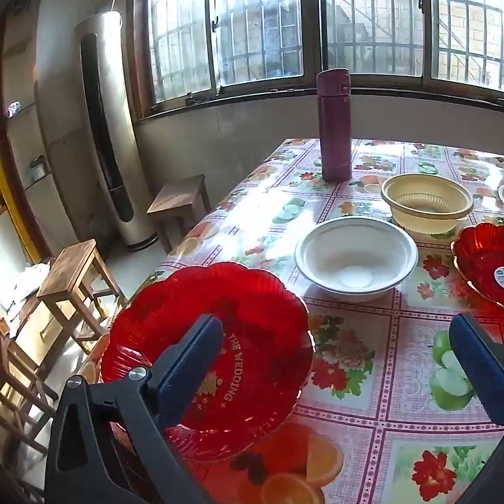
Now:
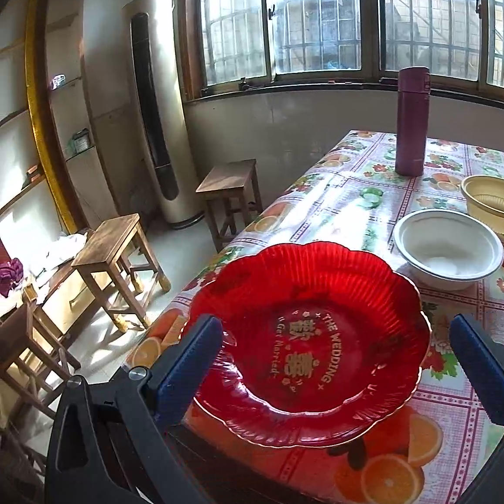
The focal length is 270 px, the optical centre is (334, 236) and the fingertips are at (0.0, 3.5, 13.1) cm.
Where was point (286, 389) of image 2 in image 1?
[193, 407]
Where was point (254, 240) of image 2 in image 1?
[174, 263]
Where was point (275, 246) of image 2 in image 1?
[182, 270]
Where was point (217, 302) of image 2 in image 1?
[135, 326]
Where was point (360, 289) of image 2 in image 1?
[260, 309]
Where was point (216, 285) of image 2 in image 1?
[133, 311]
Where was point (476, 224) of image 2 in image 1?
[390, 228]
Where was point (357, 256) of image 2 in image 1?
[254, 276]
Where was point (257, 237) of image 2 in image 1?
[177, 260]
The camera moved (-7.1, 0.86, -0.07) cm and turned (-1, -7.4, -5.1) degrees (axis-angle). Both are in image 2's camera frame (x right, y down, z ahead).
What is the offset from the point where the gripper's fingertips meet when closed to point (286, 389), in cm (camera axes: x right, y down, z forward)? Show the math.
In image 1: (193, 407)
Lens distortion: too large to triangulate
Estimated depth ≈ 19.2 cm
Right of the camera ≈ -4.0 cm
Down from the camera ≈ 12.5 cm
From the fingertips = (right, down, depth) - fingertips = (-4.0, 12.5, 19.2) - (0.0, 3.5, 13.1) = (-4.0, 9.0, 6.1) cm
Between the fingers? no
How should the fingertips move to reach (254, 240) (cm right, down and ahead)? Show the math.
In image 1: (174, 263)
Lens distortion: too large to triangulate
Estimated depth ≈ 34.6 cm
Right of the camera ≈ -10.7 cm
Down from the camera ≈ 0.5 cm
From the fingertips = (right, down, depth) - fingertips = (-10.7, 0.5, 34.6) - (0.0, 3.5, 13.1) = (-10.7, -3.0, 21.5) cm
Between the fingers? no
